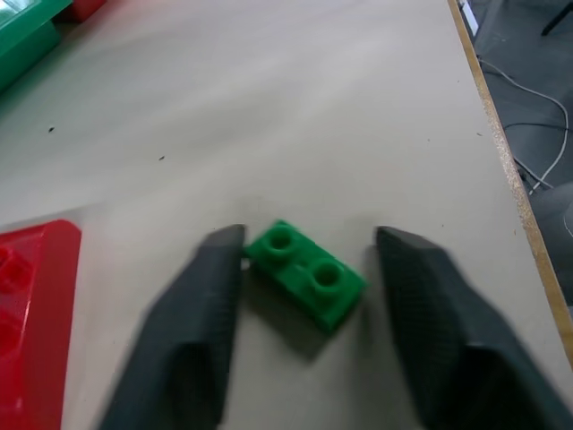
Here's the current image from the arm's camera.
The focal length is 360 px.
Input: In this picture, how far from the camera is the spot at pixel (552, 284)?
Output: around 9.7 cm
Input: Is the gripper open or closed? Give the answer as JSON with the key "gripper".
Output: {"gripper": "open"}
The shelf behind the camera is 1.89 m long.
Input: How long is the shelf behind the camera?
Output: The shelf behind the camera is 1.89 m long.
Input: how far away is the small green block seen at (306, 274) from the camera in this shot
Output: around 9.4 cm
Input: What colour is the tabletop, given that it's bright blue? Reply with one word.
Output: White
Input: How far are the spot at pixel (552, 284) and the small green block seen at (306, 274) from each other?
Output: around 6.9 cm
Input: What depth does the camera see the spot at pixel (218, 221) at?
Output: around 12.4 cm
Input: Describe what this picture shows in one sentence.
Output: A black two-fingered gripper is positioned around a small green toy brick on a pale tabletop, with parts of larger red and green toy pieces at the left.
